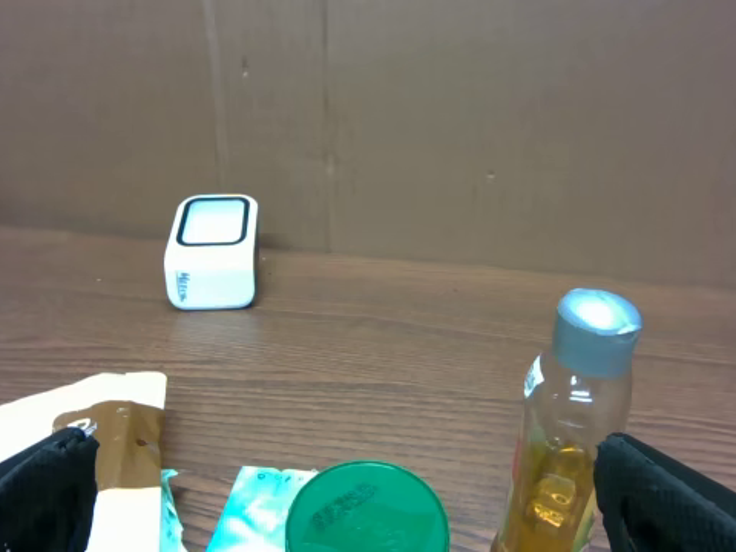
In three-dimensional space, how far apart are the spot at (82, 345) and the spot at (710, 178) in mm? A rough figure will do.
~656mm
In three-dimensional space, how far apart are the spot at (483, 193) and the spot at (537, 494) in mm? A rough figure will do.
~420mm
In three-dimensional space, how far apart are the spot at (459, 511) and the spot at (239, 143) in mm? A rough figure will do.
~496mm
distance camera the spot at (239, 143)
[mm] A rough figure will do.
~621mm
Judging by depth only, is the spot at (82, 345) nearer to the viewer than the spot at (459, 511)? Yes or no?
no
